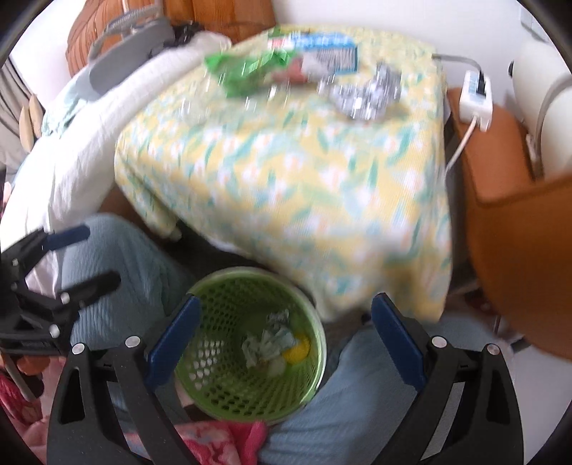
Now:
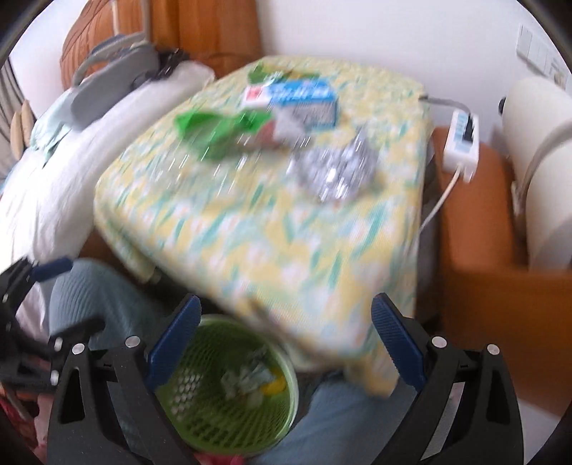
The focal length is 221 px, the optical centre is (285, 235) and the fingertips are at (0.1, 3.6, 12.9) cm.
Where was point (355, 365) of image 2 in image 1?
[403, 275]
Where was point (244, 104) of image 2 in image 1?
[270, 48]
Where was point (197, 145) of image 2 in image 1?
[227, 80]
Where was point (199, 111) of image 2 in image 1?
[228, 54]
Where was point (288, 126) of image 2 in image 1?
[314, 64]
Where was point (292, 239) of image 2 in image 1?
[328, 149]
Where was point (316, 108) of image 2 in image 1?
[337, 53]
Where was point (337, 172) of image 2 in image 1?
[363, 101]
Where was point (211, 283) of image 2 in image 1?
[244, 192]
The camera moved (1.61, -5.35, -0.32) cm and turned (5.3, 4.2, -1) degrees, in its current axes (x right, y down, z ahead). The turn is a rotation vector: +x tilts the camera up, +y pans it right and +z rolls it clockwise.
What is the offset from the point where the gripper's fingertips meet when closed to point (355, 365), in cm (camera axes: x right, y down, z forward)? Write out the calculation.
Match in image 1: (403, 275)
Lens distortion: too large to triangulate
Depth ≈ 13.2 cm
Right of the camera ≈ 5.0 cm
Down from the camera ≈ 9.3 cm
Offset = (right, down, depth) - fingertips = (5.0, 9.3, 13.2) - (0.1, 3.6, 12.9) = (4.9, 5.7, 0.3) cm
Is that point where the fingertips would close? no
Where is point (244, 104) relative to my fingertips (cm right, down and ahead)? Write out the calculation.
Match in image 1: (270, 48)
Lens distortion: too large to triangulate
Depth ≈ 20.8 cm
Right of the camera ≈ -4.5 cm
Down from the camera ≈ -14.4 cm
Offset = (right, down, depth) - fingertips = (-4.5, -14.4, 20.8) - (0.1, 3.6, 12.9) = (-4.6, -18.0, 7.9) cm
Is that point where the fingertips would close? no
